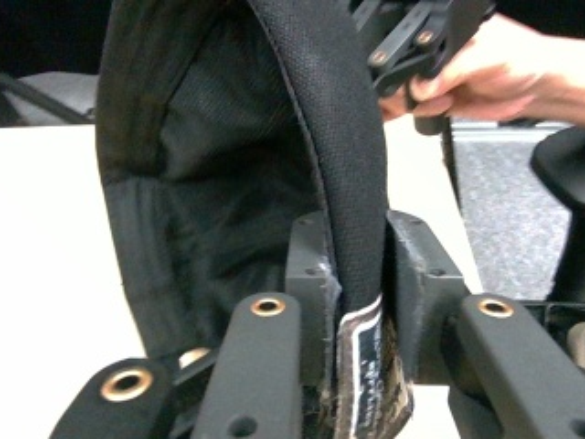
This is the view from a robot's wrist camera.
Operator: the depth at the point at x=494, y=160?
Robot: 128.9 centimeters
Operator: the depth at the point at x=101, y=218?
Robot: 35.0 centimeters
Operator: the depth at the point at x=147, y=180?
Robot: 20.6 centimeters
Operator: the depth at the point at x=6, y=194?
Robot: 37.6 centimeters
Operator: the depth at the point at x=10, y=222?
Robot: 35.5 centimeters
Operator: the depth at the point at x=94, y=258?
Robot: 32.4 centimeters
